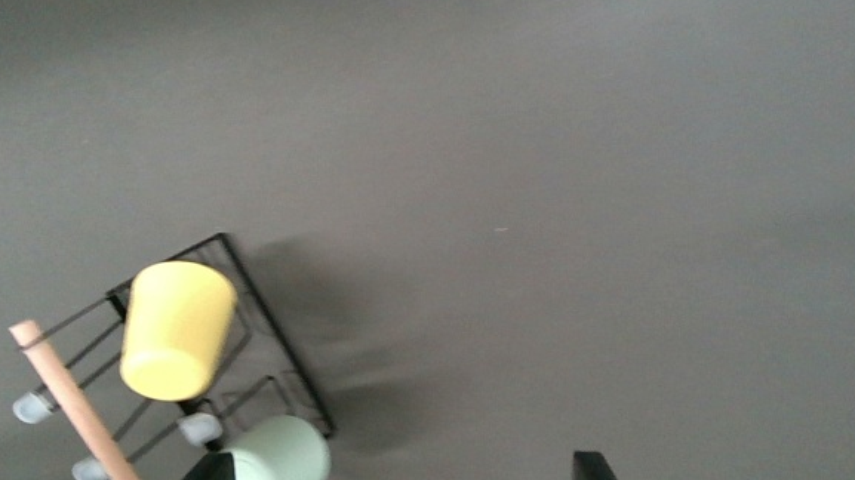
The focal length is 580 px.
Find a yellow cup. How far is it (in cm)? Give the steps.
Pixel: (181, 305)
Endpoints: (167, 401), (187, 263)
Apparent size = √((187 − 167)² + (401 − 263)²) = 139 px
Physical size ≈ 10.3 cm
Depth = focal length × physical size ÷ apparent size = 580 × 10.3 ÷ 139 = 43.0 cm
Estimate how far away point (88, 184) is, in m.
0.52
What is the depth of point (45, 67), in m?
0.49
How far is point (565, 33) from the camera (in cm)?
45.6
